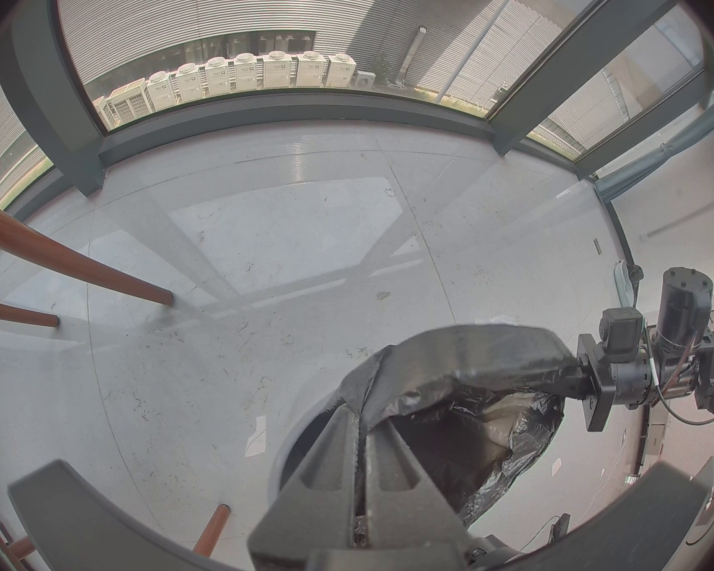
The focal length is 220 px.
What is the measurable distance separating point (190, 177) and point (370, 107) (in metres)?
0.544

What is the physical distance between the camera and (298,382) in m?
0.369

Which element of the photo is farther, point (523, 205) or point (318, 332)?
point (523, 205)

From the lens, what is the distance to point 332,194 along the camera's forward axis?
511mm

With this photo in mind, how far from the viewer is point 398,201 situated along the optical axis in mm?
567

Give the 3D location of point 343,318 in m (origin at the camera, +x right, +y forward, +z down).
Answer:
(-0.027, 0.434, 0.067)

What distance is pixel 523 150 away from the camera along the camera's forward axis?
0.937 meters

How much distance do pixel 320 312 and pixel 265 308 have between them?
10.5cm

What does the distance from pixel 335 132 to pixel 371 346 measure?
1.993 feet

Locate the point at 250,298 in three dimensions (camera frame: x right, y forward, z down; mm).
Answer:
(-202, 389, 24)

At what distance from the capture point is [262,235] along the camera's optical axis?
431 millimetres

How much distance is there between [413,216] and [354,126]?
35.5 cm

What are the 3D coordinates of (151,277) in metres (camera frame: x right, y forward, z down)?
(-0.412, 0.337, -0.021)

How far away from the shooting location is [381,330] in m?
0.453

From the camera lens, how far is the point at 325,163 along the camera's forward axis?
1.752 ft

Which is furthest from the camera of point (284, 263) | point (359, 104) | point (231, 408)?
point (359, 104)

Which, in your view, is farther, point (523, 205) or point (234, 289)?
point (523, 205)

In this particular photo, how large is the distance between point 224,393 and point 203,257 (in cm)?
26.4

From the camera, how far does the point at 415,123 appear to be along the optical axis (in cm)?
65.2

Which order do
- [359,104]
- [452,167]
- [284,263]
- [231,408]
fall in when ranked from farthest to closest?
1. [452,167]
2. [359,104]
3. [284,263]
4. [231,408]

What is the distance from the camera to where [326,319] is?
42.4 centimetres

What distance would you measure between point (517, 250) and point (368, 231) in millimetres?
583

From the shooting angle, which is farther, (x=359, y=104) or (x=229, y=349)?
(x=359, y=104)
